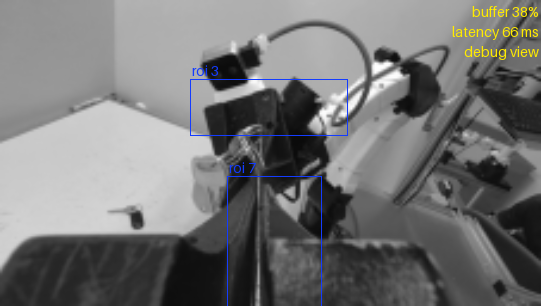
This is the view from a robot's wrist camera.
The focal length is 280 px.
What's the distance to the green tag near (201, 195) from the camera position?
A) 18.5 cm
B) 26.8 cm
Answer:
A) 18.5 cm
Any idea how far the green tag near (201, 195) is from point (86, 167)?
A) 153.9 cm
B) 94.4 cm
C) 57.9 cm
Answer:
C) 57.9 cm
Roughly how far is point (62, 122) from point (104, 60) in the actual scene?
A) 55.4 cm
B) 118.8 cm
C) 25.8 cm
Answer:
C) 25.8 cm
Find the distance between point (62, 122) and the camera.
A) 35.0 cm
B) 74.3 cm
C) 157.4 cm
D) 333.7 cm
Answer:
B) 74.3 cm
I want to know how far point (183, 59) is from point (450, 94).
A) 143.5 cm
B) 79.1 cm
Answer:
B) 79.1 cm
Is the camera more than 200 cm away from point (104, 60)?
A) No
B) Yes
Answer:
A) No
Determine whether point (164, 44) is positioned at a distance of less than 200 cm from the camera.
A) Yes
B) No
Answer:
A) Yes
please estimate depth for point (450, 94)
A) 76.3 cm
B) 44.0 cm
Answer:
A) 76.3 cm
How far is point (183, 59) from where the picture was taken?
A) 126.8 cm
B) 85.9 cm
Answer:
B) 85.9 cm
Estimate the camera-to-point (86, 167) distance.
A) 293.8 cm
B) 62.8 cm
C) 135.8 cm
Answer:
B) 62.8 cm
